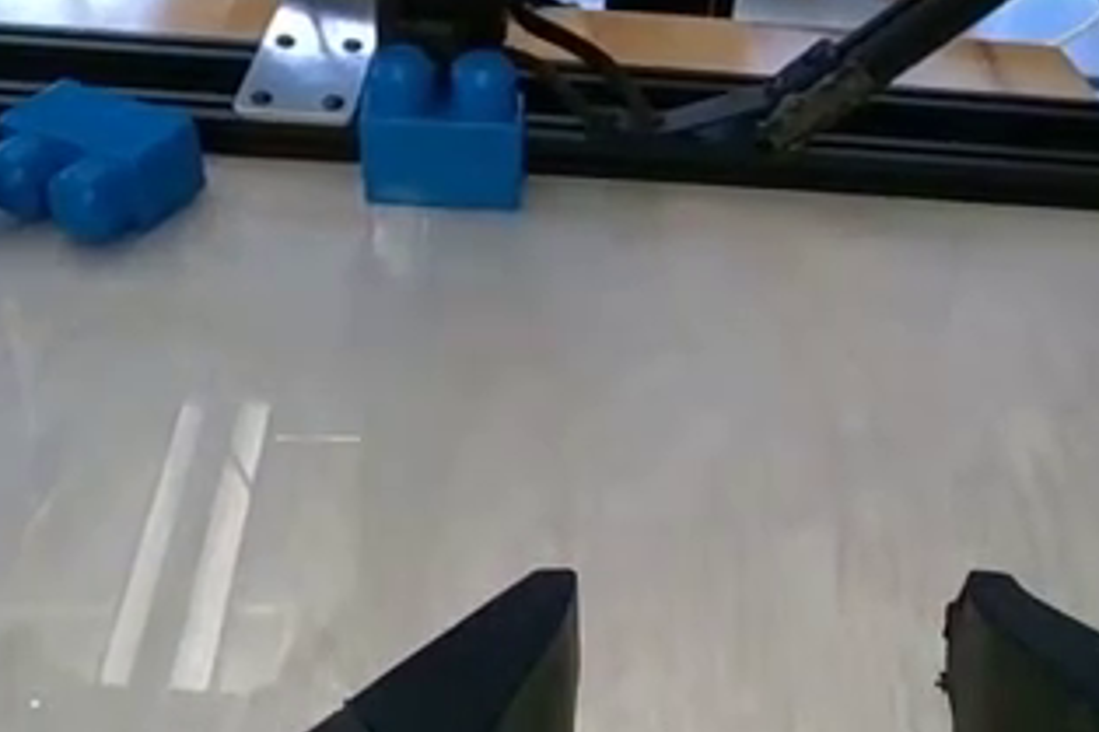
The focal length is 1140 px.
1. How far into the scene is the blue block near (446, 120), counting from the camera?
roughly 44.2 cm
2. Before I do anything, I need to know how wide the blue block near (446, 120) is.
roughly 6.2 cm
